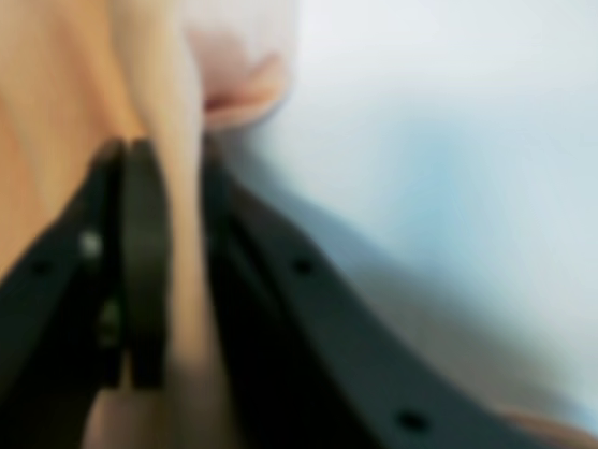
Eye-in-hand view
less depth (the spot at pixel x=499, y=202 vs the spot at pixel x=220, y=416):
spot at pixel x=220, y=416
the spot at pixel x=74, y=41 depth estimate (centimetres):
13
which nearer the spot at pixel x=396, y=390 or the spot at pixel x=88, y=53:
spot at pixel x=396, y=390
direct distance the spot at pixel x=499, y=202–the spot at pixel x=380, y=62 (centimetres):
4
